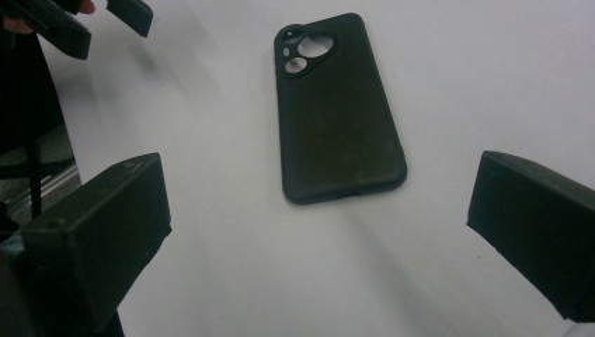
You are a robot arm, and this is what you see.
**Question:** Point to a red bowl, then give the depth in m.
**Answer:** This image doesn't seem to have a red bowl in it.

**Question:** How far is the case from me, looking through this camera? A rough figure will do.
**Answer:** The case has a depth from the camera of 0.21 meters.

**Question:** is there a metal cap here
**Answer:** no

